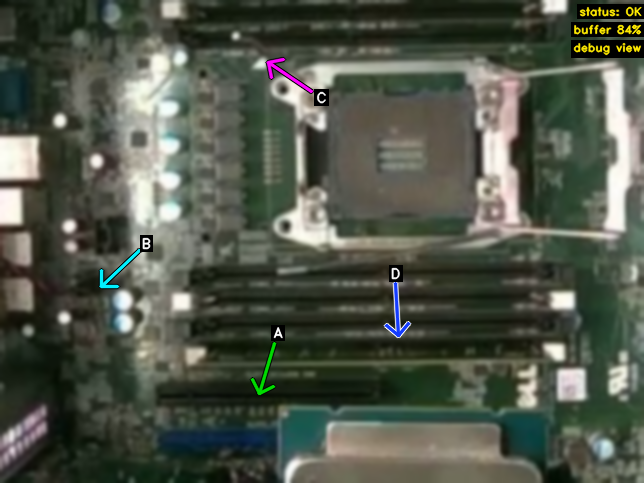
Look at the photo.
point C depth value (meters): 0.359
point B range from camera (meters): 0.370
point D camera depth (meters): 0.364
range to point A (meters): 0.369
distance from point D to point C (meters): 0.121
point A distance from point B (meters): 0.077
